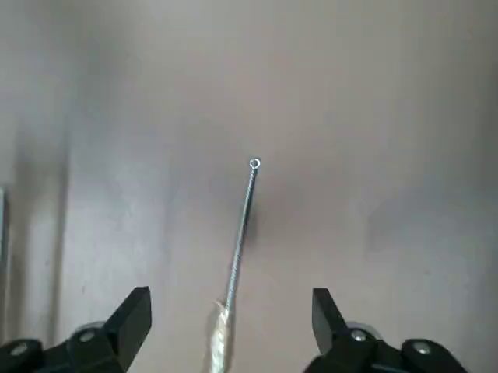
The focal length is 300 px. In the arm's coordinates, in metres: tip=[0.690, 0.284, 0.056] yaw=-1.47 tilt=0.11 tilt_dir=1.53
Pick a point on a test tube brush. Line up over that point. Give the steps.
Test tube brush: at (241, 225)
Spot straight below the gripper: (245, 262)
Gap right in the image ≈ -0.003 m
Gap up in the image ≈ 0.024 m
Image right, in the arm's axes = (cos(yaw), sin(yaw)) = (cos(-1.47), sin(-1.47)) = (0.101, -0.995)
Image up, in the arm's axes = (-sin(yaw), cos(yaw)) = (0.995, 0.101)
Move = gap right × image right + gap up × image up = -0.003 × (0.101, -0.995) + 0.024 × (0.995, 0.101) = (0.024, 0.005) m
New position = tip + move = (0.690, 0.284) + (0.024, 0.005) = (0.714, 0.289) m
Distance to move = √(0.024² + 0.005²) = 0.025 m
Lined up before the move (within 0.02 m)? 0.025 ≥ 0.02, so no
